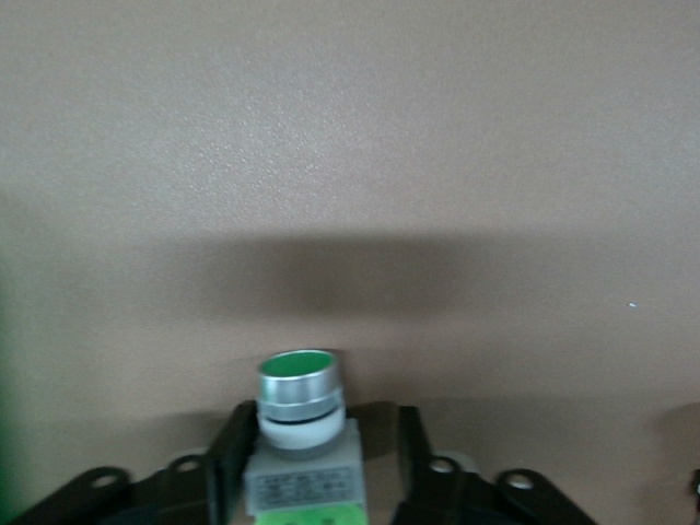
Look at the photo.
**Question:** Looking at this photo, what's the depth of point (483, 352)? Roughly is fine.
**Answer:** About 160 mm.

**Question:** Looking at this photo, what's the depth of the metal-ringed green button near (301, 385)? Roughly is fine.
**Answer:** About 131 mm.

**Question:** Looking at this photo, what's the depth of point (85, 238)? Roughly is fine.
**Answer:** About 145 mm.

**Question:** Looking at this photo, what's the depth of point (658, 243)? Roughly is fine.
**Answer:** About 159 mm.

